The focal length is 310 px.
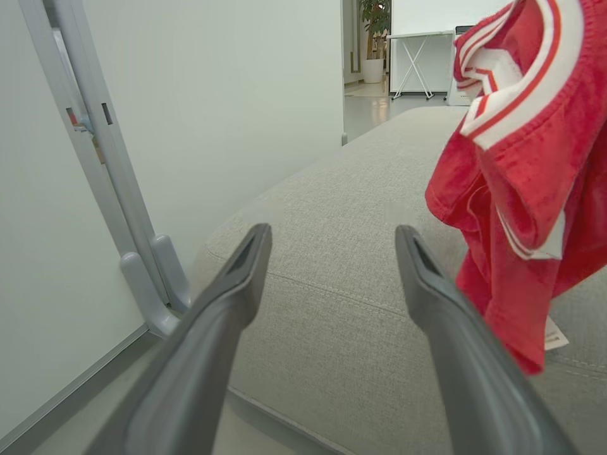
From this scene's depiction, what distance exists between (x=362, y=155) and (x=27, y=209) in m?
0.533

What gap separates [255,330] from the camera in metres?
0.362

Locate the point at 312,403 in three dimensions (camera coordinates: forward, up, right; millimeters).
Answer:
(355, -200, 11)

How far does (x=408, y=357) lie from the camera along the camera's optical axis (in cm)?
27.0

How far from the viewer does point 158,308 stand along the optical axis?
0.650m

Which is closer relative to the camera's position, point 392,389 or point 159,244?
point 392,389

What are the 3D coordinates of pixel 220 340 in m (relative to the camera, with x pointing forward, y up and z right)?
(0.070, -0.025, -0.018)

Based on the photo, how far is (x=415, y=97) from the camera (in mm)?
3483

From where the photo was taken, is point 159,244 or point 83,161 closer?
point 83,161

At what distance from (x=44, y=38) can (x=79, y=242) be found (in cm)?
30.5

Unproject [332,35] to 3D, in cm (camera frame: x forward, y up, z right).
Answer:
(109.6, 70.3, 10.7)

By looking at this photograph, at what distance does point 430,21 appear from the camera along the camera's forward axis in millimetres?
2976

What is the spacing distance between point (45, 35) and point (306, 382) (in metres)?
0.578

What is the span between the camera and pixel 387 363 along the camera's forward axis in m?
0.278

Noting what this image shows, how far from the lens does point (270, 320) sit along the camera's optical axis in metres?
0.346

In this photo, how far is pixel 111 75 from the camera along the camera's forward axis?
0.513 meters

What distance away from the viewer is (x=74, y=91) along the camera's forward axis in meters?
0.476

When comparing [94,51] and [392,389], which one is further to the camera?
[94,51]

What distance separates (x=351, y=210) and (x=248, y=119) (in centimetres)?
52.3

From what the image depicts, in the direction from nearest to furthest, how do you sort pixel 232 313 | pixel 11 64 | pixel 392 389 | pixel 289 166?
pixel 232 313, pixel 392 389, pixel 11 64, pixel 289 166

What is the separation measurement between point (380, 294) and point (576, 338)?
158 mm

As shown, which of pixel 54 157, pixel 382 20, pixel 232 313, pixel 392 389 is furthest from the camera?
pixel 382 20

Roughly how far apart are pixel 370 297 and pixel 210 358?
0.250 m
